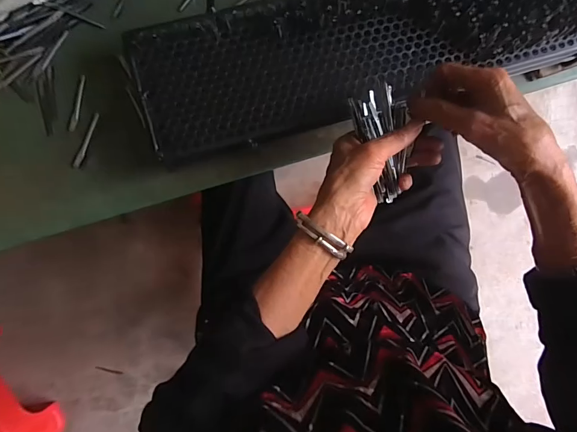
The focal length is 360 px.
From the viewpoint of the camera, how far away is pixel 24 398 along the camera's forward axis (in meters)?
1.073

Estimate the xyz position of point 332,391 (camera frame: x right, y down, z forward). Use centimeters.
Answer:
(3.8, 14.1, 30.0)

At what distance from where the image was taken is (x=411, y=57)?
1.260ft

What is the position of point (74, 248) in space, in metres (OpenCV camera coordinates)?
(-0.547, 0.078, 1.031)

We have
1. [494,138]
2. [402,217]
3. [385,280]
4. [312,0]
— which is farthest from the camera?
[402,217]

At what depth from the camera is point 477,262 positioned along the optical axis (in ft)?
3.601

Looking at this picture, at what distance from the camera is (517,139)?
0.270 m

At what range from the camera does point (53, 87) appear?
45.9 cm

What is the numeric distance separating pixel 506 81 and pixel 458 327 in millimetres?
274

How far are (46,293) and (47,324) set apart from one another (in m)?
0.079

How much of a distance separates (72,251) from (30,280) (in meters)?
0.133

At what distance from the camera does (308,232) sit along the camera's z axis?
1.031 feet

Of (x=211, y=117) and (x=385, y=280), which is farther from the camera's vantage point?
(x=385, y=280)

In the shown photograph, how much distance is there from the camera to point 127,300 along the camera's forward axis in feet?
3.513

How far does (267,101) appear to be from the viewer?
390 mm

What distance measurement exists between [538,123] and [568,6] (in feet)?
0.691

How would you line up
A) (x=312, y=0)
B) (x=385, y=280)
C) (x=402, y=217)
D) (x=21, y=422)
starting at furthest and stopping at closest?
(x=21, y=422) → (x=402, y=217) → (x=385, y=280) → (x=312, y=0)

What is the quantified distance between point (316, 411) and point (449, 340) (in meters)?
0.177

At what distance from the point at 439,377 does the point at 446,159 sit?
1.102 feet

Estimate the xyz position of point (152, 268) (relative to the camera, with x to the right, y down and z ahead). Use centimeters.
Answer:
(-36.1, 13.8, 105.1)

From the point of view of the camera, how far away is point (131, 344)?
43.87 inches

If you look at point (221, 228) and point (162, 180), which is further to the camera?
point (221, 228)

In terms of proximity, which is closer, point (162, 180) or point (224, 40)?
point (224, 40)
